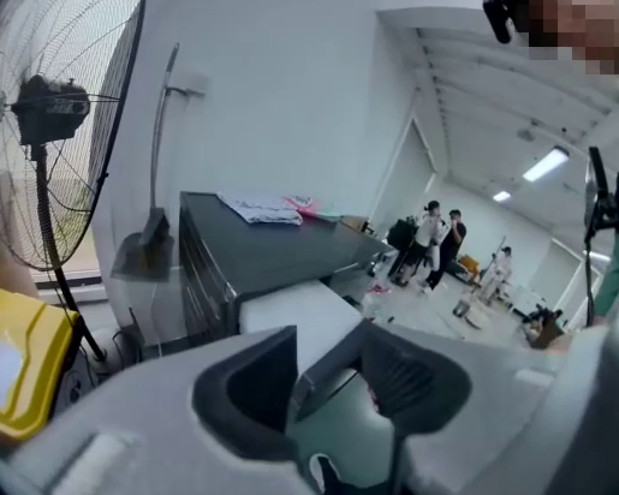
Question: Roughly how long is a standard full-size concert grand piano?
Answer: A concert grand piano is roughly 2.7 metres long, or about 9 feet.

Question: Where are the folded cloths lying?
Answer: The folded cloths are on top of the dark cabinet.

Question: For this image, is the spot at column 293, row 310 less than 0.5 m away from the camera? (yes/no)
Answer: Yes

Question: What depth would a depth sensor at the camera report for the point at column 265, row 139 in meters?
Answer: About 0.832 m

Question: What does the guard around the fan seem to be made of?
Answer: Metal wire

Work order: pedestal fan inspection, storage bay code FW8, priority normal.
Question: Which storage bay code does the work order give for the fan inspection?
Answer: The work order gives storage bay code FW8.

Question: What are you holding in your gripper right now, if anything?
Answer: Nothing that can be seen

